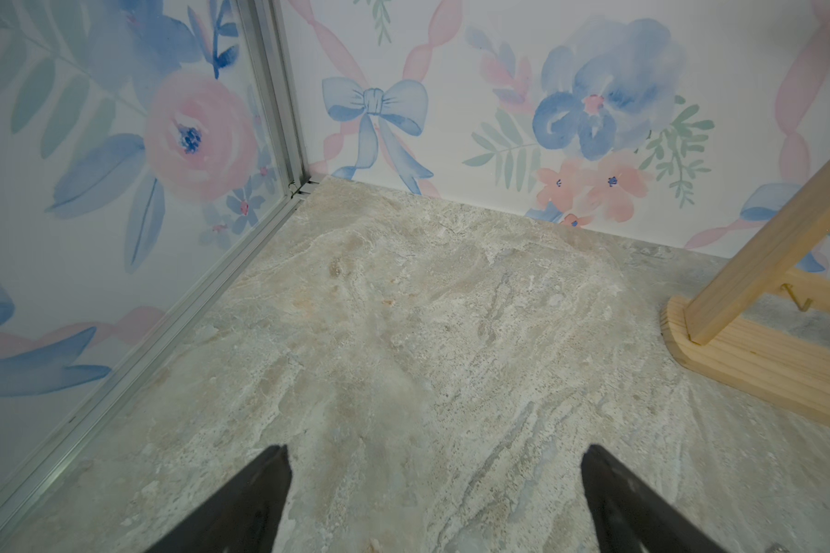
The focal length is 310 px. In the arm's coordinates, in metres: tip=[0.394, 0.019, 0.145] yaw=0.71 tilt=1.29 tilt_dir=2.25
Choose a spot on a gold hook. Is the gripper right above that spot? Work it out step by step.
Gold hook: at (785, 286)
Going straight down, the gripper lands at: (414, 542)
Error right in the image ≈ 0.294 m
Error up in the image ≈ 0.148 m
Image right, in the arm's axes = (cos(yaw), sin(yaw)) = (cos(0.71), sin(0.71)) = (0.758, 0.652)
Image up, in the arm's axes = (-sin(yaw), cos(yaw)) = (-0.652, 0.758)
Move = error right × image right + error up × image up = 0.294 × (0.758, 0.652) + 0.148 × (-0.652, 0.758) = (0.126, 0.304) m
Target = tip + move = (0.394, 0.019) + (0.126, 0.304) = (0.520, 0.323) m
Distance to move = √(0.126² + 0.304²) = 0.329 m
Lined up (within 0.02 m)? 0.329 ≥ 0.02, so no
